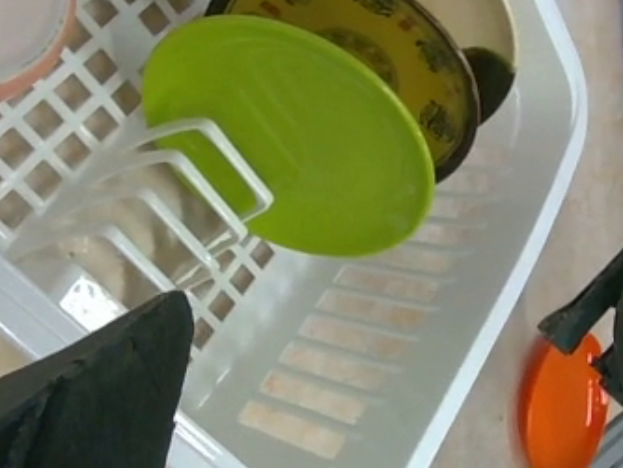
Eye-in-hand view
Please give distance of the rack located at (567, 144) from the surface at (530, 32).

6.8 cm

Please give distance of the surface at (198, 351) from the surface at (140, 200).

10.8 cm

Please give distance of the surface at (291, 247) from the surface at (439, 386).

11.5 cm

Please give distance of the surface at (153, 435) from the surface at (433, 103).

27.4 cm

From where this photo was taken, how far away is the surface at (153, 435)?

13.4 cm

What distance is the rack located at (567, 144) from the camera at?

41.3 cm

